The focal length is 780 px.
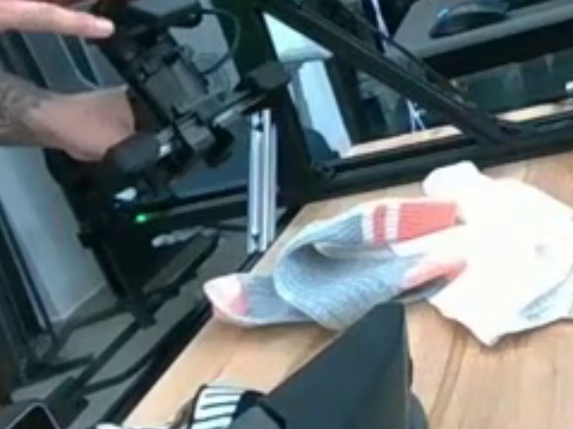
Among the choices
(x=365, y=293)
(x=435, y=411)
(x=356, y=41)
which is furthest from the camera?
(x=356, y=41)

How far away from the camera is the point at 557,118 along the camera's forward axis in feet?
2.478

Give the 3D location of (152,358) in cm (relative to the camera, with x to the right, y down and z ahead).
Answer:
(-9.3, 10.5, 60.5)

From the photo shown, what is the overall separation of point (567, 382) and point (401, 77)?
44.6 centimetres

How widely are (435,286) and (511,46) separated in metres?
0.682

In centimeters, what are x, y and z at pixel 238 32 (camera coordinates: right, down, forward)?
(-4.3, -17.9, 78.8)

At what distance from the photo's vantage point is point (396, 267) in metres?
0.536

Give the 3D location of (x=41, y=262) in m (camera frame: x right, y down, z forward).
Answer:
(-0.871, 0.175, 3.124)

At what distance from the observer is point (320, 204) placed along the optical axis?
81.5cm

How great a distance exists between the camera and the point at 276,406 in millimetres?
76

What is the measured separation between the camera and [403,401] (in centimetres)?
9.6

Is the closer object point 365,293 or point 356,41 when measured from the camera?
point 365,293

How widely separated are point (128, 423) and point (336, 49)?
411 mm

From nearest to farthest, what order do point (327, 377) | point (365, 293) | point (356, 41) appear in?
point (327, 377) → point (365, 293) → point (356, 41)

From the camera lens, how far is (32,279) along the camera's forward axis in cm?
307.0

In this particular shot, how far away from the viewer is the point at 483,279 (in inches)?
19.46

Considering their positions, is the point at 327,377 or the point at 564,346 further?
the point at 564,346

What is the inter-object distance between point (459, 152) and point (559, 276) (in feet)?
1.072

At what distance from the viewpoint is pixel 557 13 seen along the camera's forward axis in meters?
1.078

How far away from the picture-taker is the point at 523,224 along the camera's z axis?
0.528 m

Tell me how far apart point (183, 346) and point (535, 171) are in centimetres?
34.6

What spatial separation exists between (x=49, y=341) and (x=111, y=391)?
2605 mm
